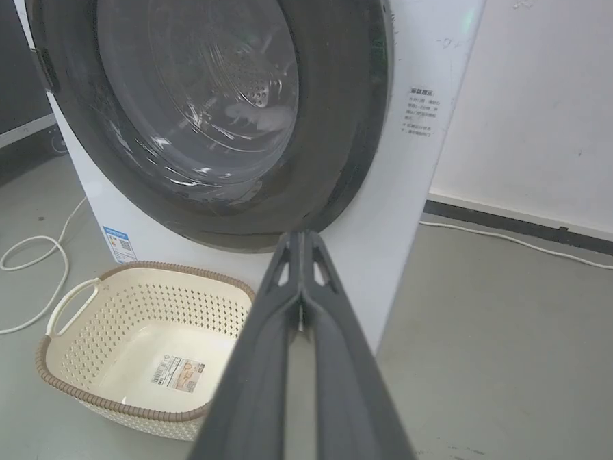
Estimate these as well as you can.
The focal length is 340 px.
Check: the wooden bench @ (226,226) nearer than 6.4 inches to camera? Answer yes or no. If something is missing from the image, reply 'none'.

none

